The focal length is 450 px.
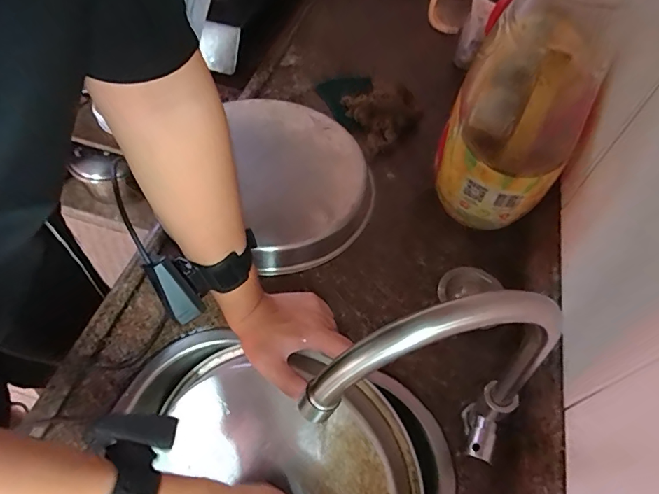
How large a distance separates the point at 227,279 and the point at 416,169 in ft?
1.25

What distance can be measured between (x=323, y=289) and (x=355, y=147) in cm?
22.5

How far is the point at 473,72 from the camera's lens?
1.672 ft

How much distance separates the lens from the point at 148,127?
1.101ft

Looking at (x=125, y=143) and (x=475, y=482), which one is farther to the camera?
(x=475, y=482)

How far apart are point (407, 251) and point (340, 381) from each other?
36.3 centimetres

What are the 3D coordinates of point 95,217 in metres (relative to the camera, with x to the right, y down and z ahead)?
(-0.735, -0.093, 1.412)

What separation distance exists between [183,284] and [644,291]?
48.9 cm

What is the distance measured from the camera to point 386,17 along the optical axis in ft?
3.18

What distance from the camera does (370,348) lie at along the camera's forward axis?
10.29 inches

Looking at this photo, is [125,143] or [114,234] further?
[114,234]

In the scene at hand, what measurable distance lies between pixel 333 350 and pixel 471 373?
160mm

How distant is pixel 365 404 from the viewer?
0.47 metres

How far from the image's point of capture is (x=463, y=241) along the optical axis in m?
0.62

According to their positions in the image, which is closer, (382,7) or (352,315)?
(352,315)

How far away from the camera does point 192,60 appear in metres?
0.32

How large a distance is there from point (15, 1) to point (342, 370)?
0.28 meters

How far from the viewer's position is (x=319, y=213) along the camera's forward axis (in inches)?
22.83

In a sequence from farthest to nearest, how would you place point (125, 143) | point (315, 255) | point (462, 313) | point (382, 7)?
point (382, 7) → point (315, 255) → point (125, 143) → point (462, 313)

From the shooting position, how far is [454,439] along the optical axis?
464 mm

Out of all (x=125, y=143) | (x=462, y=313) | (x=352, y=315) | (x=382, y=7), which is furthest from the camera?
(x=382, y=7)

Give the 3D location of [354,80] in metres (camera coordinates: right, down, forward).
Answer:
(0.044, -0.290, 0.789)

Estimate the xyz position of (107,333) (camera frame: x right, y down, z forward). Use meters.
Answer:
(-0.247, 0.096, 0.497)
